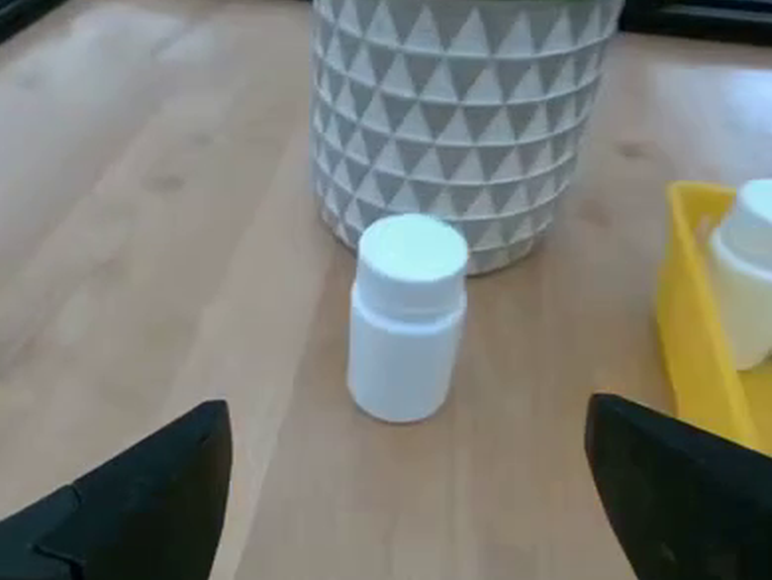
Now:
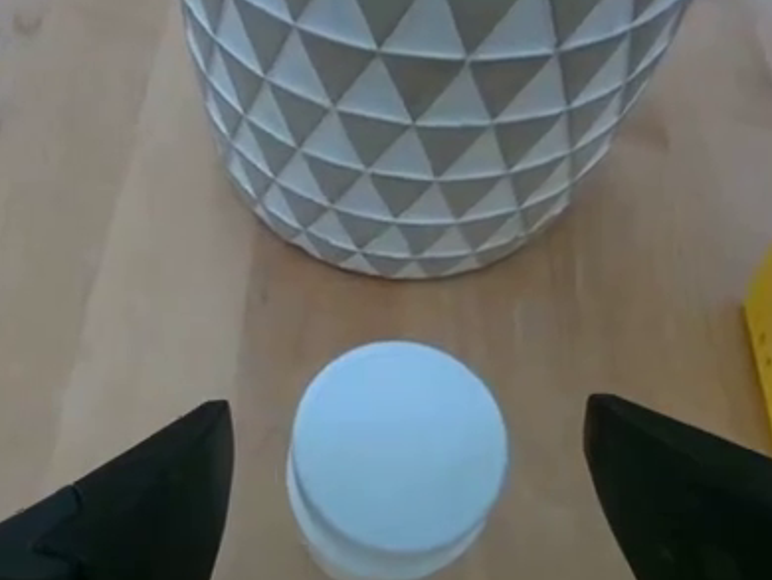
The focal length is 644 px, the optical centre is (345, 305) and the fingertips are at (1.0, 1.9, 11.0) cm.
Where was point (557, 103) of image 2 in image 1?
[510, 138]
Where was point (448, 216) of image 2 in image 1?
[454, 214]
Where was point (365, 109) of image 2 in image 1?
[408, 137]
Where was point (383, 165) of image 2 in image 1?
[416, 172]
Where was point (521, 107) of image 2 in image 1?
[489, 137]
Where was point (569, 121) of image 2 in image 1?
[519, 153]
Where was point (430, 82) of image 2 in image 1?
[442, 118]
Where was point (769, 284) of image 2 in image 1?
[661, 289]
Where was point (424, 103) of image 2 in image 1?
[439, 131]
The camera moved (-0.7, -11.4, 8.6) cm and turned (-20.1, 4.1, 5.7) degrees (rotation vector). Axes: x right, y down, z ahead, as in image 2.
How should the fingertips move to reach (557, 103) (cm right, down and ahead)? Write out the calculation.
Same point in image 1: (510, 138)
Lens distortion: small
With the camera's turn undone = (510, 138) rotated by (20.1, -4.1, -5.7) degrees = (454, -151)
Parallax in y = -151 − 103 = -254 px
Pixels from centre = -151 − 305 = -456 px
Depth = (focal length × move down − pixels from centre × move ahead) / parallax = (644 × (-11.4) − (-456) × 8.6) / (-254) = (-7341.6 − (-3921.6)) / (-254) = -3420 / (-254) = 13.5 cm
Right of the camera = (x − centre x) × depth / focal length = (557 − 345) × 13.5 / 644 = 4.4 cm
Down from the camera = (y − centre y) × depth / focal length = (103 − 305) × 13.5 / 644 = -4.2 cm
Offset = (right, down, depth) − fingertips = (4.4, -4.2, 13.5) − (1.0, 1.9, 11.0) = (3.4, -6.1, 2.5) cm
Would closing now pinch that exact spot? no
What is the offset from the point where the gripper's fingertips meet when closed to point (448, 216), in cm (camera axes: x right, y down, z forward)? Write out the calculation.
Same point in image 1: (454, 214)
Lens distortion: small
With the camera's turn undone = (454, 214) rotated by (20.1, -4.1, -5.7) degrees = (394, -47)
Parallax in y = -47 − 216 = -263 px
Pixels from centre = -47 − 305 = -352 px
Depth = (focal length × move down − pixels from centre × move ahead) / parallax = (644 × (-11.4) − (-352) × 8.6) / (-263) = (-7341.6 − (-3027.2)) / (-263) = -4314.4 / (-263) = 16.4 cm
Right of the camera = (x − centre x) × depth / focal length = (448 − 345) × 16.4 / 644 = 2.6 cm
Down from the camera = (y − centre y) × depth / focal length = (216 − 305) × 16.4 / 644 = -2.3 cm
Offset = (right, down, depth) − fingertips = (2.6, -2.3, 16.4) − (1.0, 1.9, 11.0) = (1.6, -4.2, 5.4) cm
Would closing now pinch that exact spot? no
